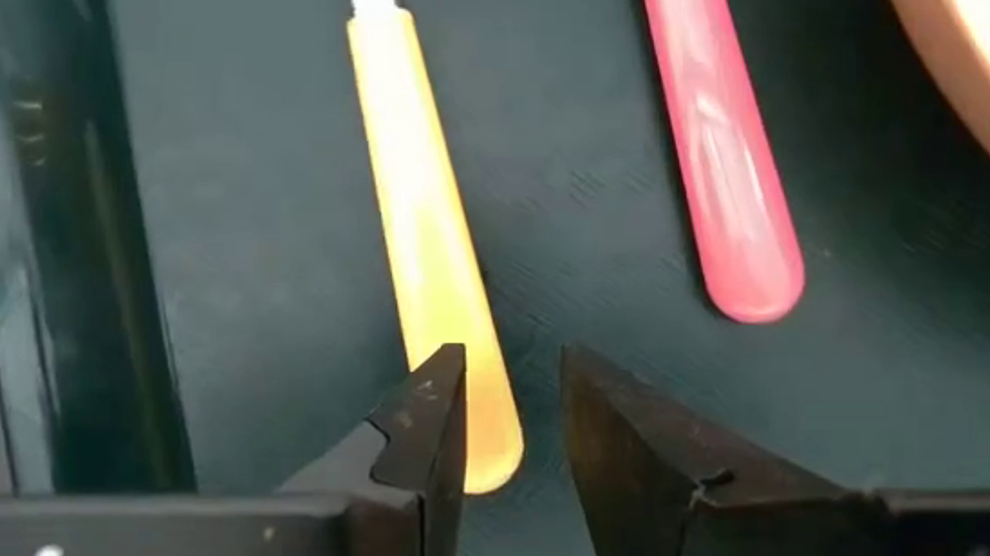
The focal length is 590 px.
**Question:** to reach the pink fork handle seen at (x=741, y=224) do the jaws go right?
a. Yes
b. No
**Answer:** a

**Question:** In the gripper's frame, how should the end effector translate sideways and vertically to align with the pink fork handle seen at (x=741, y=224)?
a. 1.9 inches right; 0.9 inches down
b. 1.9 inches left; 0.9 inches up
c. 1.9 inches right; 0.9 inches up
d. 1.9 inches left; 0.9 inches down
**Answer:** c

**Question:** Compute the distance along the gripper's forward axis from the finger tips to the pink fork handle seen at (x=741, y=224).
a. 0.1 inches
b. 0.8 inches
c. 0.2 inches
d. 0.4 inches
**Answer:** b

